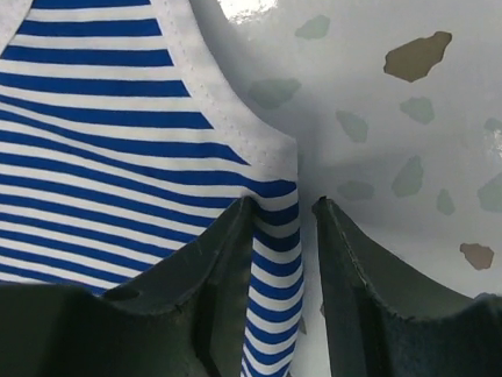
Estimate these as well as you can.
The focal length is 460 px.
**Give the horizontal offset in the image from the fingertips to the striped cloth at pixel <84, 164>.
(A) left by 8cm
(B) right by 8cm**
(A) left by 8cm

**What forward distance along the approach axis separates the fingertips from the striped cloth at pixel <84, 164>?
(A) 1cm
(B) 5cm
(C) 3cm**
(C) 3cm

